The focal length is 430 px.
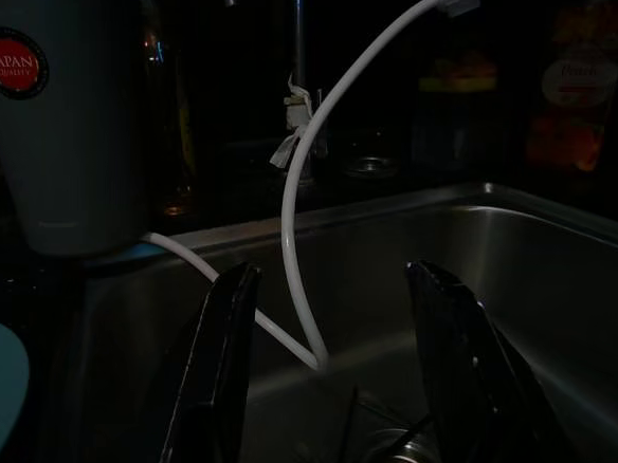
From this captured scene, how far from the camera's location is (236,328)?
8.0cm

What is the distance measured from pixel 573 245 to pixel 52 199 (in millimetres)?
511

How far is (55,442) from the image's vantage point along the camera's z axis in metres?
0.224

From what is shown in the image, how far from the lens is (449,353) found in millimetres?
82

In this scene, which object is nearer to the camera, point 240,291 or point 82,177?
point 240,291

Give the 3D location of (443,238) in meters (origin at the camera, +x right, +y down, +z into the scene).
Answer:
(0.168, 0.008, 0.548)

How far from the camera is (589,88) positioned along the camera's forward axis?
0.519m

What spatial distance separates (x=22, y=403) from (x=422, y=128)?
52.6 cm

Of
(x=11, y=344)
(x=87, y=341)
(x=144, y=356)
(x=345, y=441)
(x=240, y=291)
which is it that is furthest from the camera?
(x=345, y=441)

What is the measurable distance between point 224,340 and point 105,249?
336 millimetres

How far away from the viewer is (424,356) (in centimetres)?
9.7

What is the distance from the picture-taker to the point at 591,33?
19.81 inches

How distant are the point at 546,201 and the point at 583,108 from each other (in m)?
0.124

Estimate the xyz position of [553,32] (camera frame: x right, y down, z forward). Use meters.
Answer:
(0.293, -0.239, 0.521)

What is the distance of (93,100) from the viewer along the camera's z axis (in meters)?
0.322

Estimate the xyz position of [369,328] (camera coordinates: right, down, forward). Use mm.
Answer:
(75, 120, 545)

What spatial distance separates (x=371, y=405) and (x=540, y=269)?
25.3 centimetres

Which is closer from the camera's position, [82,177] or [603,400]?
[82,177]

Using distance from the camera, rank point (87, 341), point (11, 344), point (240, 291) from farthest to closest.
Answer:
point (87, 341)
point (11, 344)
point (240, 291)

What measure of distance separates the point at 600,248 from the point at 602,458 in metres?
0.208

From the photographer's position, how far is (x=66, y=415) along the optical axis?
0.797 ft

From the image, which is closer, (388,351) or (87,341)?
(87,341)

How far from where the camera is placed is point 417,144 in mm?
599
